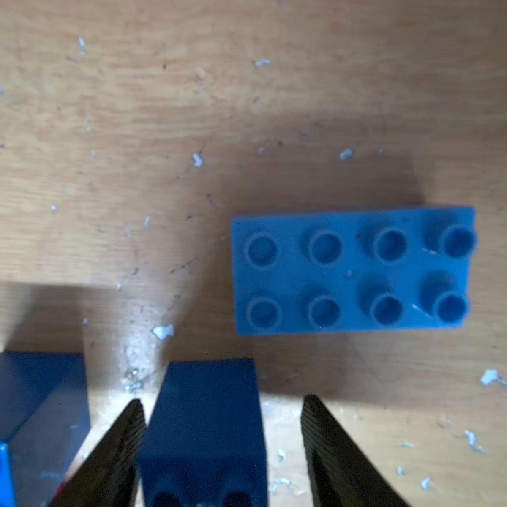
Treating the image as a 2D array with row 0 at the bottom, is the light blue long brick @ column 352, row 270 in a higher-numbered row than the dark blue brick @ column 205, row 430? yes
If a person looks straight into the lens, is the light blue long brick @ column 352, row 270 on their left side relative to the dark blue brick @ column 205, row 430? yes
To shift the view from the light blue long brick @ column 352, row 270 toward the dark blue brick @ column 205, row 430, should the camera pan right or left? left
